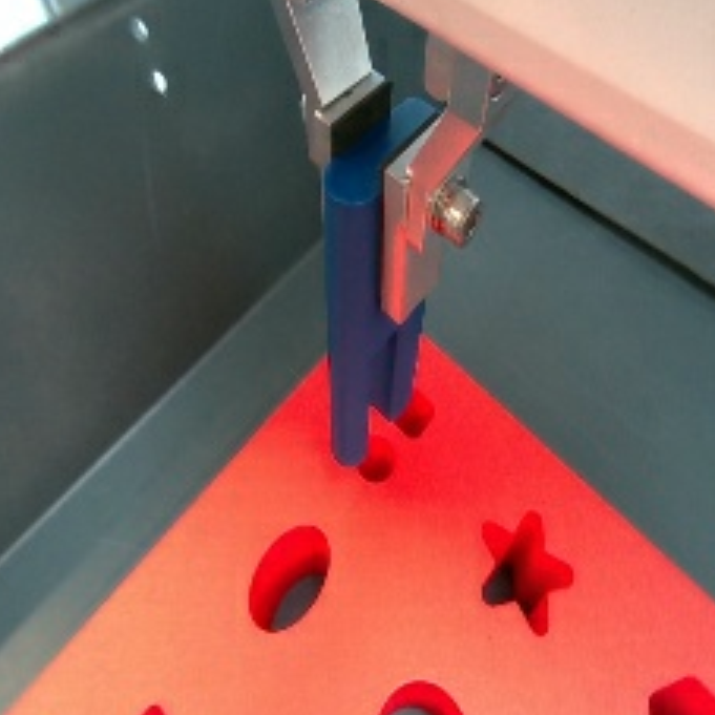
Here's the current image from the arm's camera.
[request] Pixel (571, 590) — depth?
(1) 19.2 cm (2) 43.6 cm (3) 65.6 cm (4) 29.0 cm
[reply] 1
[request] How far away from the viewer does pixel (659, 388) sit?
(1) 60.4 cm (2) 29.1 cm
[reply] 2
[request] distance pixel (514, 190) and pixel (206, 29)
(1) 43.1 cm (2) 80.2 cm (3) 23.2 cm (4) 12.4 cm
[reply] 3
[request] depth of pixel (206, 29)
(1) 13.6 cm (2) 25.4 cm
[reply] 2
[request] Is pixel (357, 571) less than 40 cm away from where the picture was taken?
(1) No (2) Yes
[reply] 2
[request] Tell me the distance from the viewpoint to pixel (514, 190).
(1) 24.9 cm (2) 55.3 cm (3) 37.1 cm (4) 16.7 cm
[reply] 3
[request] How far does pixel (124, 212) lie from the point of view of this shot?
(1) 9.5 cm (2) 25.0 cm (3) 5.8 cm (4) 15.4 cm
[reply] 2
[request] Tell me the distance between the camera and pixel (640, 187).
(1) 351.0 cm (2) 73.2 cm (3) 33.4 cm (4) 160.3 cm
[reply] 3
